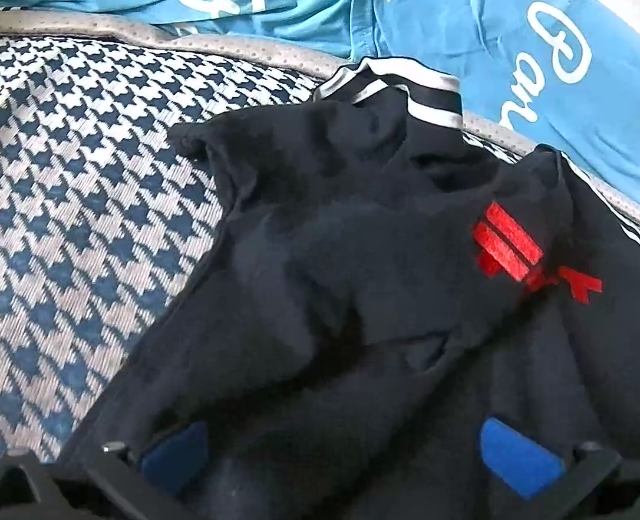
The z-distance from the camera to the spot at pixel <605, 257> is 30.6 cm.
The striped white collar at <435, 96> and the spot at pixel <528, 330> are 14.3 cm apart.
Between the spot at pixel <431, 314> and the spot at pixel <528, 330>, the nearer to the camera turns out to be the spot at pixel <431, 314>.
